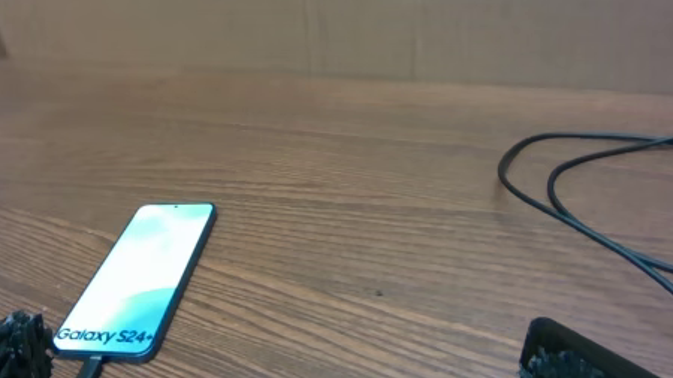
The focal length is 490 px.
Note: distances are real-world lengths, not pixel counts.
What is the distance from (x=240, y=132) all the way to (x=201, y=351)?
0.985ft

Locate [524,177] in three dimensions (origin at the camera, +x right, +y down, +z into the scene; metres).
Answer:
(0.162, -0.011, 0.440)

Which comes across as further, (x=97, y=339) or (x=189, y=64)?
(x=189, y=64)

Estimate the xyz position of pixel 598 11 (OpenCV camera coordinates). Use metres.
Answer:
(0.274, -0.187, 0.525)

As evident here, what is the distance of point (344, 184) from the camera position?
0.449m

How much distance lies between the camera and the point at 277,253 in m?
0.379

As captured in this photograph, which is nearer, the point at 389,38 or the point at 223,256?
the point at 223,256

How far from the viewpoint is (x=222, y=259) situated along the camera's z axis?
0.377m

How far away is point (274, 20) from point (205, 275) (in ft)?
1.393

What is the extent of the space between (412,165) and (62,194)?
352 mm

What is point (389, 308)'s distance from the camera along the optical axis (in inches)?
12.92

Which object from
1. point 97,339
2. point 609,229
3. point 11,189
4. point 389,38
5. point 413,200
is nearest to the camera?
point 97,339

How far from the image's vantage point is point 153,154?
1.722 ft

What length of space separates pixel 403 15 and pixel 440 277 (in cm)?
37.1

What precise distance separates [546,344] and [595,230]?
1.054 ft

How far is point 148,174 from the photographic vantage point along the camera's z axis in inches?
19.36

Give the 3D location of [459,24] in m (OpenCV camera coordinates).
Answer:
(0.144, -0.195, 0.580)

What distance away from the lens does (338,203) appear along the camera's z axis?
426 millimetres

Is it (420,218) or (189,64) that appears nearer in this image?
(420,218)

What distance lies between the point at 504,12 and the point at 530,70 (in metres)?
0.075

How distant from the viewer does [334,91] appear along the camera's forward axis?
628 mm

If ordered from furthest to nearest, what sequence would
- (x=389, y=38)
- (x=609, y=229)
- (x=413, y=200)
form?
(x=389, y=38), (x=413, y=200), (x=609, y=229)

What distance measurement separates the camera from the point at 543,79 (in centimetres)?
58.1
